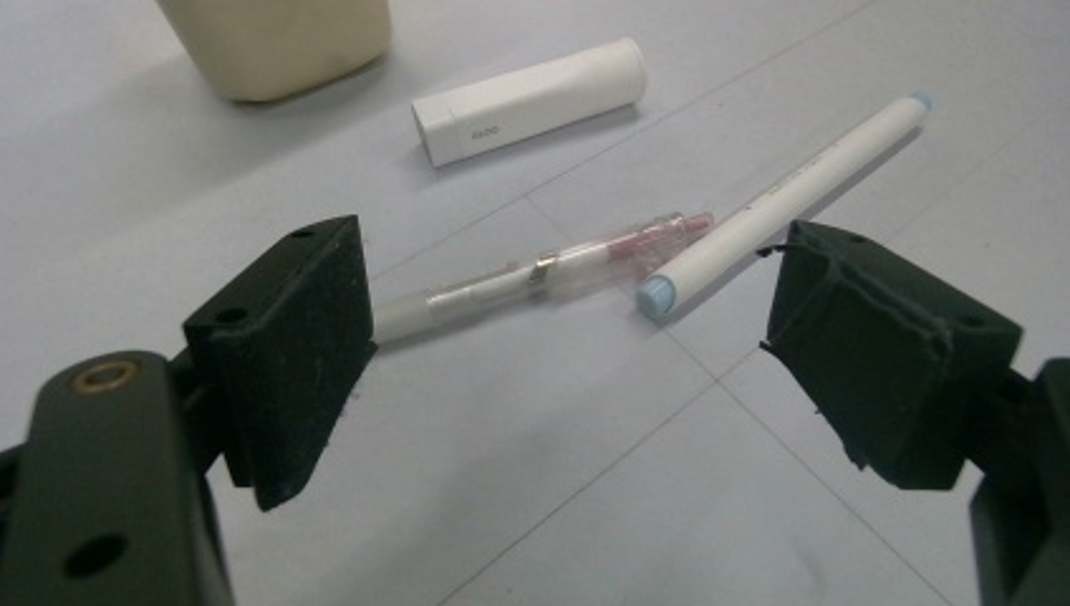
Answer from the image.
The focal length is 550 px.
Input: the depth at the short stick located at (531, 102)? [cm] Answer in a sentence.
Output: From the viewpoint of this photo, the short stick located at (531, 102) is 19.9 centimetres away.
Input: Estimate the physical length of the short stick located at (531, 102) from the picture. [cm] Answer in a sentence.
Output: At its longest, the short stick located at (531, 102) measures roughly 8.8 centimetres.
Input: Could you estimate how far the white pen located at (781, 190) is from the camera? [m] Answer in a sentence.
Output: In camera coordinates, the white pen located at (781, 190) has a depth of 0.181 metres.
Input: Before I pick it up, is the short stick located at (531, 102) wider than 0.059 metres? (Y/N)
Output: N
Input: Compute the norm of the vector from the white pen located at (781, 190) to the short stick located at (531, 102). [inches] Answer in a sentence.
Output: Going straight from the white pen located at (781, 190) to the short stick located at (531, 102) covers 3.6 inches.
